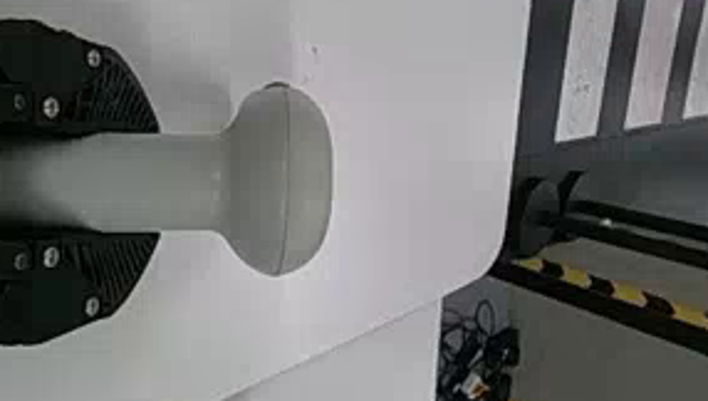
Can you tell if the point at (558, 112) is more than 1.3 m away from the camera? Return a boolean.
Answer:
true
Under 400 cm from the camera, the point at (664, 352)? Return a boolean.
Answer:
true
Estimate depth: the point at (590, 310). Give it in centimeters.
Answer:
From where the picture was taken, the point at (590, 310) is about 123.2 cm away.
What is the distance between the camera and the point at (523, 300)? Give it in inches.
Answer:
The distance between the lens and the point at (523, 300) is 87.9 in.
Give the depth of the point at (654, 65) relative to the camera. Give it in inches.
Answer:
Seen from the camera, the point at (654, 65) lies at a depth of 109.4 in.
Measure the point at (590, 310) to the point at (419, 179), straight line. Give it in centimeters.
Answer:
Going straight from the point at (590, 310) to the point at (419, 179) covers 103.0 cm.
